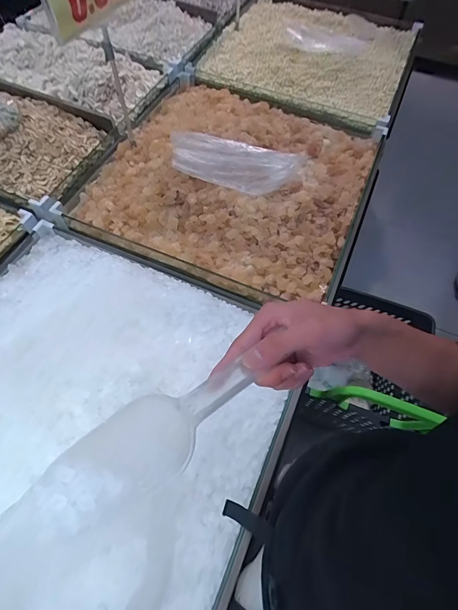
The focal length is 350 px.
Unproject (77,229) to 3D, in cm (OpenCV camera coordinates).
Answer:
(-41.0, -20.5, 93.8)

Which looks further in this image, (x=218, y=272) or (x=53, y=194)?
(x=53, y=194)

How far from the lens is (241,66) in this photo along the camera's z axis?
1262 millimetres

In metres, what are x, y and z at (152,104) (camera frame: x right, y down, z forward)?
(-0.258, -0.677, 1.174)

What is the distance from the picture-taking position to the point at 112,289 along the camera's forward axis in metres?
0.782

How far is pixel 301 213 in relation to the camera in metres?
0.947

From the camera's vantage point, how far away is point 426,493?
358 millimetres

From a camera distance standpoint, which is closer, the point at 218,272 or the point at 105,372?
the point at 105,372

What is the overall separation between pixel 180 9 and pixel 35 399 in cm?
154.9

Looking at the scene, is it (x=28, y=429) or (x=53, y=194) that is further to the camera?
(x=53, y=194)

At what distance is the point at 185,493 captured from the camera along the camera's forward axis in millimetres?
585

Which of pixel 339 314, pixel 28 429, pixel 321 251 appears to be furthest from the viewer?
pixel 321 251

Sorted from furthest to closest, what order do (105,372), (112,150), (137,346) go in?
(112,150) → (137,346) → (105,372)

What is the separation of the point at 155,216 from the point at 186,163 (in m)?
0.159

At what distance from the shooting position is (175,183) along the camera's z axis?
36.57 inches

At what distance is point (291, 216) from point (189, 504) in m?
0.716

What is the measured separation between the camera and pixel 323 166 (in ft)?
3.727

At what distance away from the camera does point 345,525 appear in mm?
372

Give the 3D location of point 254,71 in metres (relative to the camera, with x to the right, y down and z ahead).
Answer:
(0.090, -0.833, 1.240)

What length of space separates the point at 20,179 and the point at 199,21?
3.236 ft

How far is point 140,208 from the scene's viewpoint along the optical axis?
0.941 m

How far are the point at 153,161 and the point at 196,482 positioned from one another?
837mm

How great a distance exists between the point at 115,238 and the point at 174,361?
15.41 inches
